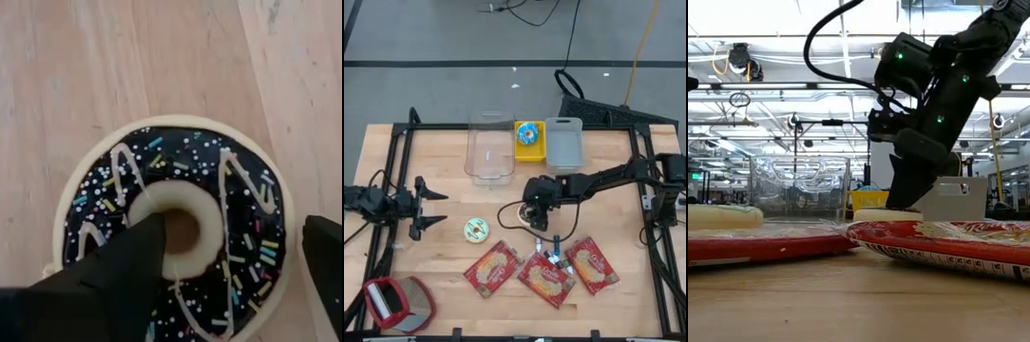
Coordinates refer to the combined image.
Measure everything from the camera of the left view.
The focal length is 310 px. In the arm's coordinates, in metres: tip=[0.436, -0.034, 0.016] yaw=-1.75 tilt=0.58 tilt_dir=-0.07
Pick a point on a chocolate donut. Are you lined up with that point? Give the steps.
Chocolate donut: at (174, 228)
Spot straight below the gripper: (232, 224)
Offset right in the image: about -0.019 m
Offset up in the image: about -0.001 m
Image right, in the arm's axes = (cos(yaw), sin(yaw)) = (cos(-1.75), sin(-1.75)) = (-0.178, -0.984)
Image up, in the arm's axes = (-sin(yaw), cos(yaw)) = (0.984, -0.178)
Move = offset right * image right + offset up * image up = -0.019 * (-0.178, -0.984) + (-0.001) * (0.984, -0.178) = (0.002, 0.019) m
Goal = tip + move = (0.436, -0.034) + (0.002, 0.019) = (0.438, -0.015) m
Distance to move = sqrt(0.002^2 + 0.019^2) = 0.019 m
Lined up (within 0.02 m)? 0.019 < 0.02, so yes
